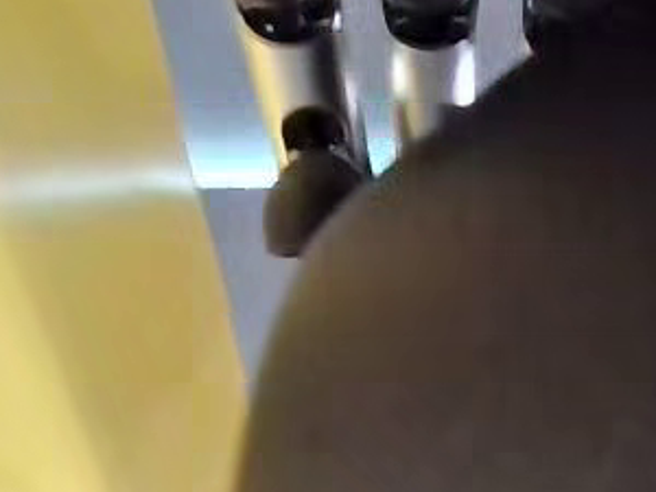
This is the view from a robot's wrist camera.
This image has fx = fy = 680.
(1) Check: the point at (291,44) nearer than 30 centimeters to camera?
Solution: Yes
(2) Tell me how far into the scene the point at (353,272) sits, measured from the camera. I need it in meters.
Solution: 0.08
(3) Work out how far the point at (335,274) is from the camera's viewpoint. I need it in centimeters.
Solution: 8
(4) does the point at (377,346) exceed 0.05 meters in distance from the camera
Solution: Yes
